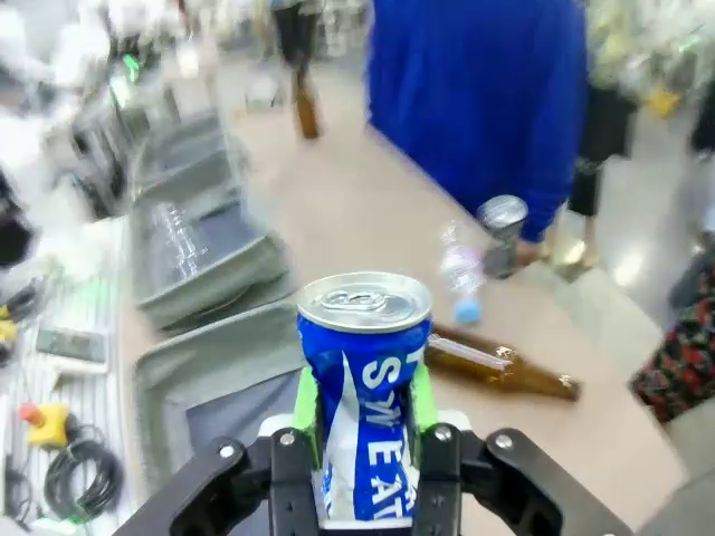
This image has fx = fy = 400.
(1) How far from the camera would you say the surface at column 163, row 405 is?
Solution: About 43.4 cm
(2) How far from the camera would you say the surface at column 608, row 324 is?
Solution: About 149.5 cm
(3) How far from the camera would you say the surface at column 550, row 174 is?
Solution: About 68.6 cm
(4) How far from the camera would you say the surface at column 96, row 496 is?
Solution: About 46.1 cm
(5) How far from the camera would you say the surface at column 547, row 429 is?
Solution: About 38.9 cm
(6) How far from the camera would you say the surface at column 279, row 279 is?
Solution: About 56.5 cm
